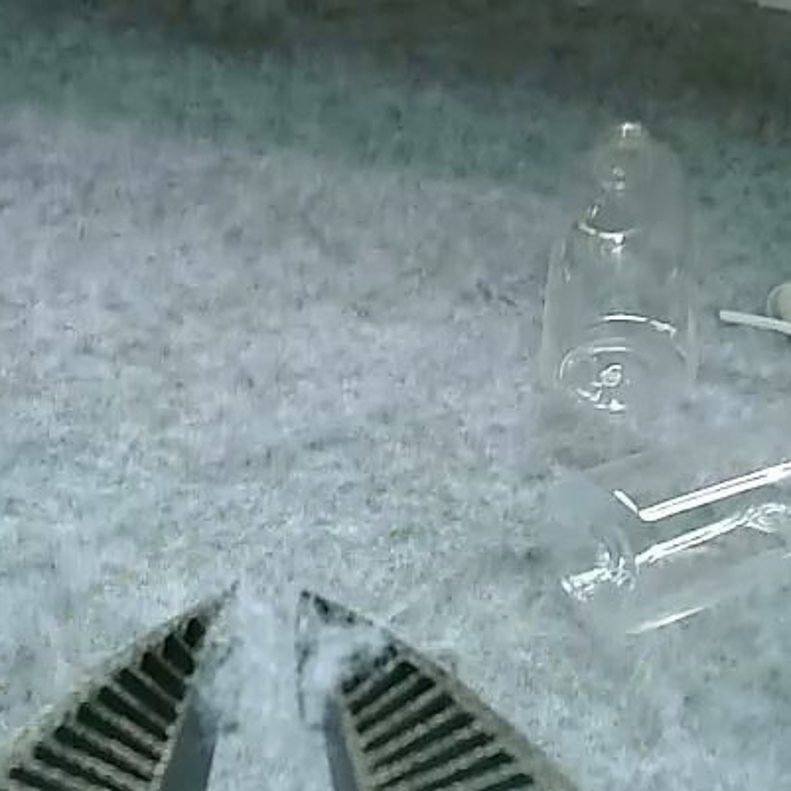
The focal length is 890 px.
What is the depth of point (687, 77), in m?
0.373
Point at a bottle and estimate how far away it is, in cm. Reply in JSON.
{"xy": [659, 531], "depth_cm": 25.0}
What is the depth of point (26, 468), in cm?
23.6
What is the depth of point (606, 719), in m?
0.219
